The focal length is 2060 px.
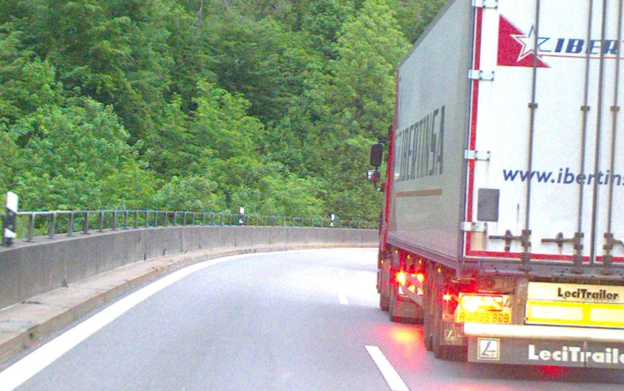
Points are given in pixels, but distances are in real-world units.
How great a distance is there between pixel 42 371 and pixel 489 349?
4.98m

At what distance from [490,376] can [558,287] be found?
2157mm

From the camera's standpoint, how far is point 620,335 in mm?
18879

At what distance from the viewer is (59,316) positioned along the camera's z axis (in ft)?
78.5

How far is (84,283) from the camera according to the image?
31.2m

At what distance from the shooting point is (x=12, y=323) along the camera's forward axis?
22.3 metres

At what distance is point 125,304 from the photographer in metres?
29.9

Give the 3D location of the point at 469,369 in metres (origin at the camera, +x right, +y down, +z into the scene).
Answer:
(1.65, 1.81, 21.61)

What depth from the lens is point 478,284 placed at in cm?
1882

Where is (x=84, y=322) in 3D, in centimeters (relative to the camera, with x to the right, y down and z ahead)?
(-274, 152, 2475)

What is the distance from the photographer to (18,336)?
20322 millimetres

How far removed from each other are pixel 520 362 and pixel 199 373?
3024 mm

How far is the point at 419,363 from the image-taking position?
2187 centimetres

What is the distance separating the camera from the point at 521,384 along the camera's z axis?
19329 millimetres

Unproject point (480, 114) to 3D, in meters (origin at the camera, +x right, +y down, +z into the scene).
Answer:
(1.53, -0.73, 18.78)
